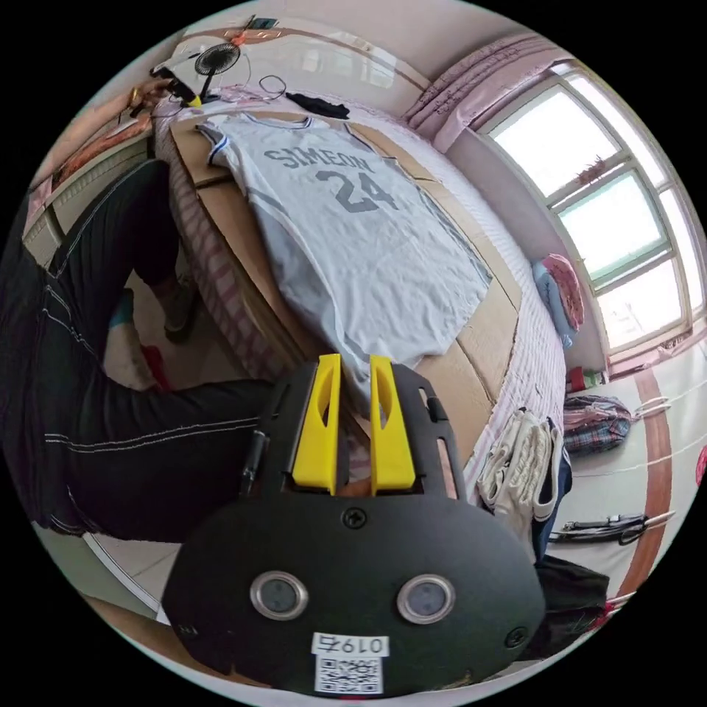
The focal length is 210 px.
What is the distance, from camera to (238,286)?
0.967 ft

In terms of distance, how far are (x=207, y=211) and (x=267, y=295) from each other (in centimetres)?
23.3

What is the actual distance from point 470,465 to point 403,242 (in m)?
0.55

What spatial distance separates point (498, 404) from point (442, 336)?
12.62 inches

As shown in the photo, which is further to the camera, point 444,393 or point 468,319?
point 468,319

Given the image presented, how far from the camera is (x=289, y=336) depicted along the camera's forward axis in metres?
0.28

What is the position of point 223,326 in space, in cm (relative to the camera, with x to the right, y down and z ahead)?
(-31.2, -7.6, 43.8)

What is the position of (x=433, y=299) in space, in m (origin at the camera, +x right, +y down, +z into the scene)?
(0.181, -0.132, 0.435)

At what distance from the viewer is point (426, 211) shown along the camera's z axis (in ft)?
1.93

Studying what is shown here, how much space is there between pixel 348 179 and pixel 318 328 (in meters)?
0.48

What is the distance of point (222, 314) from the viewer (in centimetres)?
38.0

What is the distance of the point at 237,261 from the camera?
0.27 meters

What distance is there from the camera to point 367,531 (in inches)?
1.63

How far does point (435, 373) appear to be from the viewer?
0.38 meters

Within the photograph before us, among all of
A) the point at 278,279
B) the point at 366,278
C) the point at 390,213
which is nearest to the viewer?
the point at 278,279

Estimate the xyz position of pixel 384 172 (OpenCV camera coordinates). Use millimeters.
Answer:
(113, -660, 559)

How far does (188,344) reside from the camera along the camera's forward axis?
780 millimetres

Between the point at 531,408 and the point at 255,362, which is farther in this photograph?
the point at 531,408

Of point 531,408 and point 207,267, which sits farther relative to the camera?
point 531,408

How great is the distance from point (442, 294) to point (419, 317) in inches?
5.03

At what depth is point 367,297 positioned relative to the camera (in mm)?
351

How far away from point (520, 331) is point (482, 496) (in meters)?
0.75

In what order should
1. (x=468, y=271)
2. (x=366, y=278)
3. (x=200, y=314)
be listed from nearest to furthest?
(x=366, y=278) → (x=468, y=271) → (x=200, y=314)
